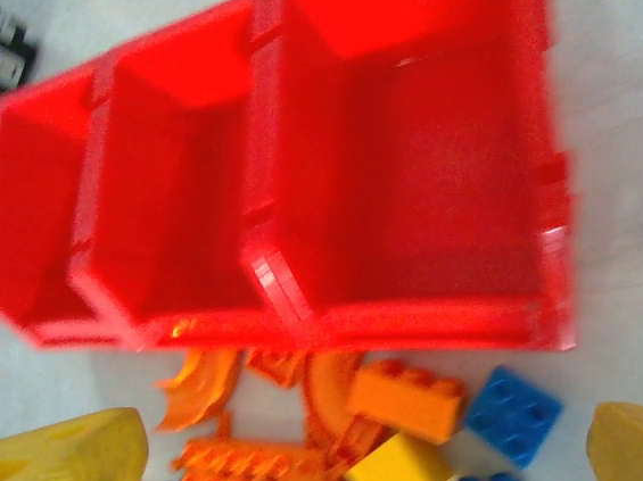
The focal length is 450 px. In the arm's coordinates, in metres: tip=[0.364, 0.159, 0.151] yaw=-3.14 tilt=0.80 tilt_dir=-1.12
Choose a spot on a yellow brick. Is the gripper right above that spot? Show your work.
Yellow brick: at (402, 471)
Going straight down, the gripper lands at: (476, 399)
Error right in the picture: about -0.033 m
Error up in the picture: about -0.031 m
Picture right, in the arm's axes = (cos(yaw), sin(yaw)) = (cos(-3.14), sin(-3.14)) = (-1.000, -0.002)
Picture up, in the arm's axes = (-sin(yaw), cos(yaw)) = (0.002, -1.000)
Move = error right * picture right + error up * picture up = -0.033 * (-1.000, -0.002) + (-0.031) * (0.002, -1.000) = (0.033, 0.031) m
Target = tip + move = (0.364, 0.159) + (0.033, 0.031) = (0.397, 0.190) m
Length of the move = sqrt(0.033^2 + 0.031^2) = 0.045 m
Lined up (within 0.02 m)? 0.045 >= 0.02, so no
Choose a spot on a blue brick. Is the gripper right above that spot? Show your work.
Blue brick: at (514, 411)
Going straight down, the gripper lands at: (476, 399)
Error right in the picture: about 0.016 m
Error up in the picture: about -0.005 m
Picture right, in the arm's axes = (cos(yaw), sin(yaw)) = (cos(-3.14), sin(-3.14)) = (-1.000, -0.002)
Picture up, in the arm's axes = (-sin(yaw), cos(yaw)) = (0.002, -1.000)
Move = error right * picture right + error up * picture up = 0.016 * (-1.000, -0.002) + (-0.005) * (0.002, -1.000) = (-0.016, 0.005) m
Target = tip + move = (0.364, 0.159) + (-0.016, 0.005) = (0.348, 0.164) m
Length of the move = sqrt((-0.016)^2 + 0.005^2) = 0.017 m
Lined up (within 0.02 m)? 0.017 < 0.02, so yes
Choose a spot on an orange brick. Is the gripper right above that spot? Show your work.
Orange brick: at (404, 399)
Going straight down, the gripper lands at: (476, 399)
Error right in the picture: about -0.030 m
Error up in the picture: about 0.000 m
Picture right, in the arm's axes = (cos(yaw), sin(yaw)) = (cos(-3.14), sin(-3.14)) = (-1.000, -0.002)
Picture up, in the arm's axes = (-sin(yaw), cos(yaw)) = (0.002, -1.000)
Move = error right * picture right + error up * picture up = -0.030 * (-1.000, -0.002) + 0.000 * (0.002, -1.000) = (0.030, 0.000) m
Target = tip + move = (0.364, 0.159) + (0.030, 0.000) = (0.394, 0.159) m
Length of the move = sqrt(0.030^2 + 0.000^2) = 0.030 m
Lined up (within 0.02 m)? 0.030 >= 0.02, so no
